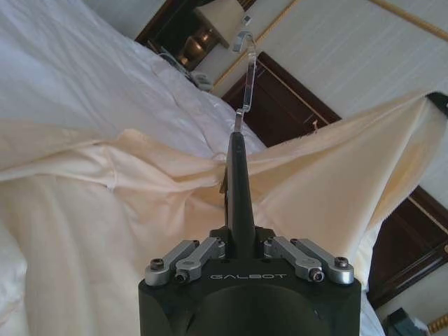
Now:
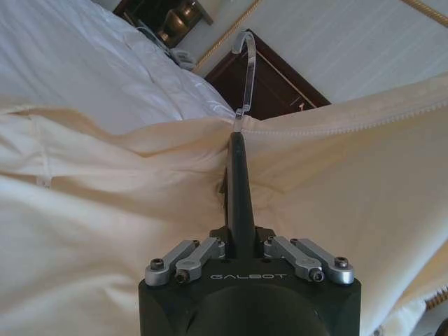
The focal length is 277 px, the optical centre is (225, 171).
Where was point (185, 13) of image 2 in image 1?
[204, 39]
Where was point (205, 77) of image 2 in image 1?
[222, 97]
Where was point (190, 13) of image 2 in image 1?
[207, 39]
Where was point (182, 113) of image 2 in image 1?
[205, 134]
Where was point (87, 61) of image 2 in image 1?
[128, 93]
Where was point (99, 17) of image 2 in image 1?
[130, 49]
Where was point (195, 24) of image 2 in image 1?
[212, 48]
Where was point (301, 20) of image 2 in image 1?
[313, 42]
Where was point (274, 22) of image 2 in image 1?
[287, 45]
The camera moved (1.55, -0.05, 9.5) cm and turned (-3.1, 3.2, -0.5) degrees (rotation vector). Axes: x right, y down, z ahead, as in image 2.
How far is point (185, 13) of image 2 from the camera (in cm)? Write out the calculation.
Match in image 1: (204, 39)
Lens distortion: small
Corrected for the turn = (204, 39) rotated by (3.1, -3.2, 0.5) degrees = (189, 19)
Shift in y = 19 - 13 = 6 px, too small to triangulate
Depth by eye ≈ 233.4 cm
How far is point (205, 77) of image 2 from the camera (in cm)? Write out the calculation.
Match in image 1: (222, 97)
Lens distortion: small
Corrected for the turn = (222, 97) rotated by (3.1, -3.2, 0.5) degrees = (207, 80)
Shift in y = 80 - 77 = 3 px, too small to triangulate
Depth by eye ≈ 234.8 cm
